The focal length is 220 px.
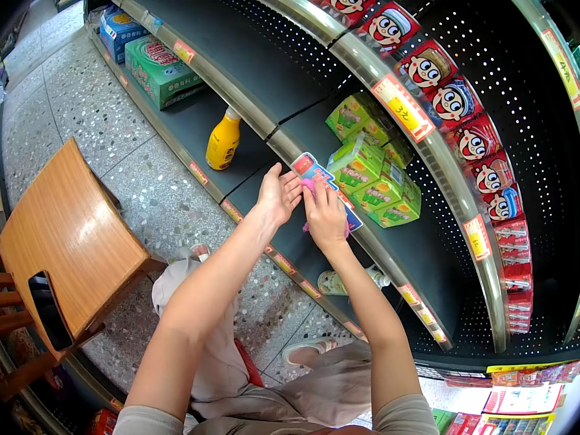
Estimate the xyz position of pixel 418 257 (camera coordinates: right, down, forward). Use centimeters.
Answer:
(35.7, 11.1, 54.1)

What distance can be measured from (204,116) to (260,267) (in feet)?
2.091

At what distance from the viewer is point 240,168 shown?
0.749 meters

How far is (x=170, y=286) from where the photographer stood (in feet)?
0.997

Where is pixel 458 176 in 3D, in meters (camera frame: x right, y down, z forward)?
(0.244, -0.061, 0.252)

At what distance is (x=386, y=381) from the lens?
0.235m

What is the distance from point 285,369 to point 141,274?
69.2cm

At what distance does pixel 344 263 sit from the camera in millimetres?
417

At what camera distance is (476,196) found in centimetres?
27.6

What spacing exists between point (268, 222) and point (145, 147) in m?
0.786

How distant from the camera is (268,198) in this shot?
357mm

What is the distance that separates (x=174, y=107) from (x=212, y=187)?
0.384 meters

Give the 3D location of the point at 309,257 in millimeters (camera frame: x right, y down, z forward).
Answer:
(73, 147, 803)

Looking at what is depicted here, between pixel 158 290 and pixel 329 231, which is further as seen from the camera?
pixel 329 231

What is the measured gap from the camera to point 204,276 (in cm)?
27.3

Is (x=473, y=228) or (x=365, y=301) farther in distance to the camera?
(x=365, y=301)

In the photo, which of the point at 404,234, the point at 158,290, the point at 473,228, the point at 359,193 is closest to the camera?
the point at 473,228

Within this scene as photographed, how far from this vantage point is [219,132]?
570 mm

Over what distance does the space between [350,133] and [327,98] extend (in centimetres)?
15.7

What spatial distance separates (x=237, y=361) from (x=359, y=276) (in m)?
0.304

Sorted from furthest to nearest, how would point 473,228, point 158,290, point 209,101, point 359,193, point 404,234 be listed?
point 209,101
point 404,234
point 359,193
point 158,290
point 473,228

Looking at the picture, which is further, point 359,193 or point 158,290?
point 359,193

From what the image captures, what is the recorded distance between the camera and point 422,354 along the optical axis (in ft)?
2.161
